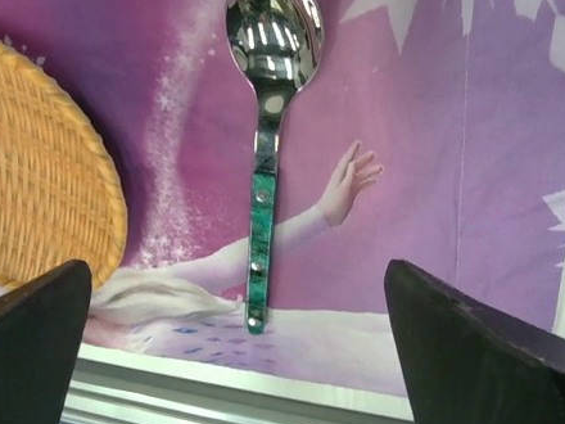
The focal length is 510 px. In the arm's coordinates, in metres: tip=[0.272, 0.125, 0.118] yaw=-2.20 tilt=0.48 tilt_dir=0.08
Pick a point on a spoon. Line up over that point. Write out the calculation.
Spoon: pixel (269, 143)
Where the gripper would land: (309, 140)
Error right in the picture ≈ -0.018 m
Error up in the picture ≈ -0.004 m
Picture right, in the arm's axes = (cos(yaw), sin(yaw)) = (cos(-2.20), sin(-2.20)) = (-0.589, -0.808)
Picture up, in the arm's axes = (-sin(yaw), cos(yaw)) = (0.808, -0.589)
Move = error right × picture right + error up × picture up = -0.018 × (-0.589, -0.808) + (-0.004) × (0.808, -0.589) = (0.007, 0.017) m
Target = tip + move = (0.272, 0.125) + (0.007, 0.017) = (0.279, 0.142) m
Length of the move = √(0.007² + 0.017²) = 0.018 m
Lined up before the move (within 0.02 m)? 0.018 < 0.02, so yes
